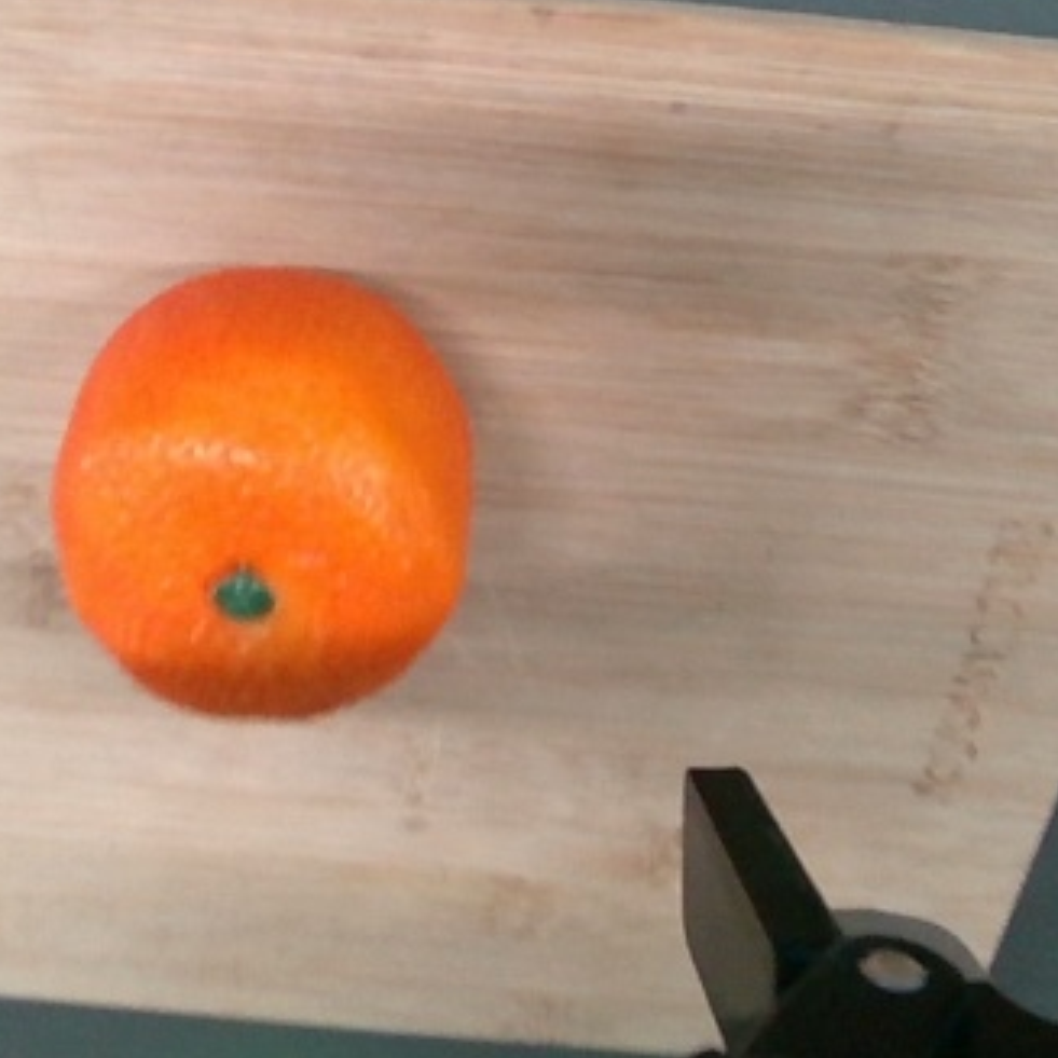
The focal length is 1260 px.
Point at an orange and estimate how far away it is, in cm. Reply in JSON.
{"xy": [263, 493], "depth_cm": 17.7}
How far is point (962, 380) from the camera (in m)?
0.22
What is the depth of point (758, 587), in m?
0.24
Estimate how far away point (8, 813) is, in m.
0.27
